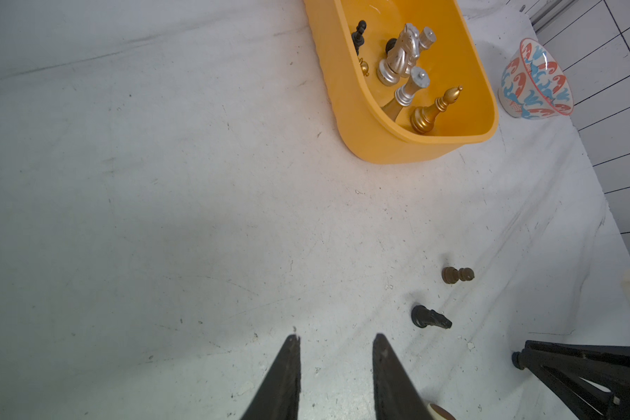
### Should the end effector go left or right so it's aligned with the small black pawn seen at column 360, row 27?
Right

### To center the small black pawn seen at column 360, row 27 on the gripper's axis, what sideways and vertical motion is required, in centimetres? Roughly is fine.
3 cm right and 14 cm up

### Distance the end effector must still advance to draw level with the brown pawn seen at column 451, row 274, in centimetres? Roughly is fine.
Approx. 12 cm

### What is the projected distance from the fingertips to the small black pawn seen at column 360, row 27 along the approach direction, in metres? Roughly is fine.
Approx. 0.23 m

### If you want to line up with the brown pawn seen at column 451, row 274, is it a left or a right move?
Right

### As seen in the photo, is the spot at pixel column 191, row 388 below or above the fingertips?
Below

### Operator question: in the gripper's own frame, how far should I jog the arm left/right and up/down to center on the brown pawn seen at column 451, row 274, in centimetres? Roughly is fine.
12 cm right and 7 cm down

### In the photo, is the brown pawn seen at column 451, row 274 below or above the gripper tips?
Above

